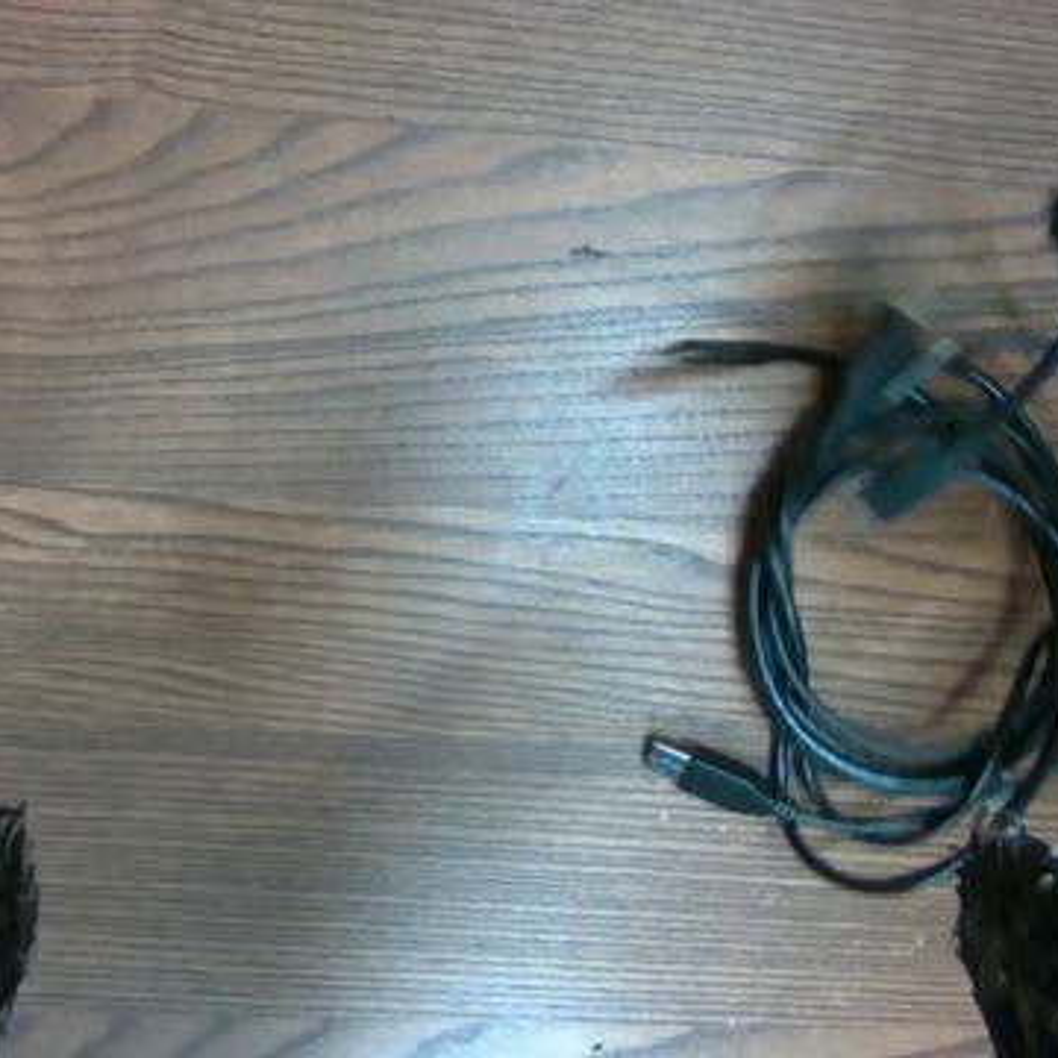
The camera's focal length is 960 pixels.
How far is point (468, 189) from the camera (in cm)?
30.2
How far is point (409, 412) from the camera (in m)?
0.301
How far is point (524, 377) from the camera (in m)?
0.304
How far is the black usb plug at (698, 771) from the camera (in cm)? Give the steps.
Real span ≈ 4.8 cm
Edge pixels: (644, 750), (778, 804)
Span in the image = √((778 − 644)² + (804 − 750)²) = 144 px
Distance = focal length × real span ÷ span in the image = 960 × 4.8 ÷ 144 = 32.0 cm
